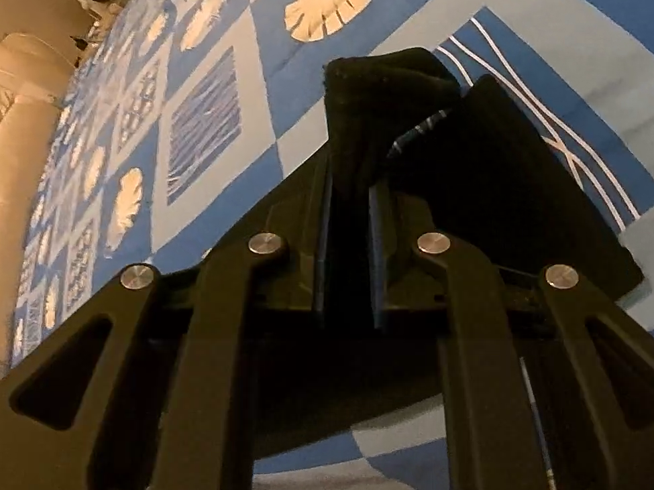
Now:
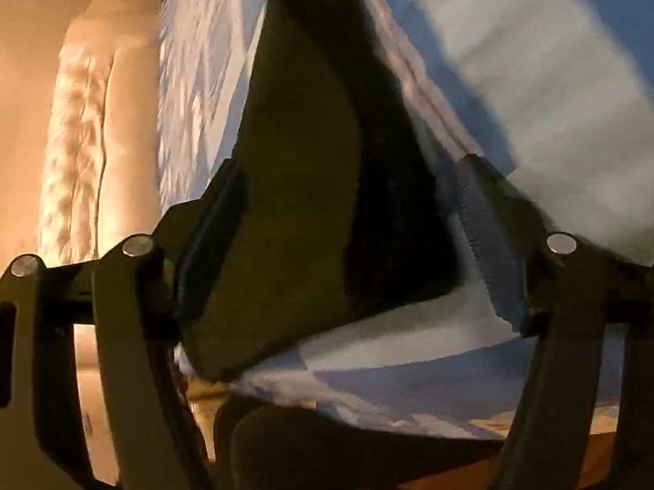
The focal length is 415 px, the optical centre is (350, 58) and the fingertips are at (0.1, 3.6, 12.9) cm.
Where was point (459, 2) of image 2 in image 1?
[621, 104]
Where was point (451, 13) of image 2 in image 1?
[615, 110]
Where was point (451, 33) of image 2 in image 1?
[616, 123]
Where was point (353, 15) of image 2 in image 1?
[505, 110]
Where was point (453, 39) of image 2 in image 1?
[618, 127]
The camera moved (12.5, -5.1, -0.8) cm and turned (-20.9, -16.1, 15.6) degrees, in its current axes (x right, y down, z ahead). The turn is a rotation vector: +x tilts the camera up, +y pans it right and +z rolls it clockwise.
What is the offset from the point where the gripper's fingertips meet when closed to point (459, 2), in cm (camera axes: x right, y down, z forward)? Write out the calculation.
Same point in image 1: (621, 104)
Lens distortion: too large to triangulate
Depth by eye ≈ 11.8 cm
Right of the camera = (x - centre x) * depth / focal length = (459 - 350) * 11.8 / 415 = 3.1 cm
Down from the camera = (y - centre y) * depth / focal length = (2 - 58) * 11.8 / 415 = -1.6 cm
From the fingertips = (right, down, depth) - fingertips = (3.1, -1.6, 11.8) - (0.1, 3.6, 12.9) = (3.0, -5.2, -1.1) cm
Between the fingers? no
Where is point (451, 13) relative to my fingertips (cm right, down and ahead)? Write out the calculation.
Same point in image 1: (615, 110)
Lens distortion: too large to triangulate
Depth by eye ≈ 12.0 cm
Right of the camera = (x - centre x) * depth / focal length = (451 - 350) * 12.0 / 415 = 2.9 cm
Down from the camera = (y - centre y) * depth / focal length = (13 - 58) * 12.0 / 415 = -1.3 cm
From the fingertips = (right, down, depth) - fingertips = (2.9, -1.3, 12.0) - (0.1, 3.6, 12.9) = (2.8, -4.9, -0.9) cm
Between the fingers? no
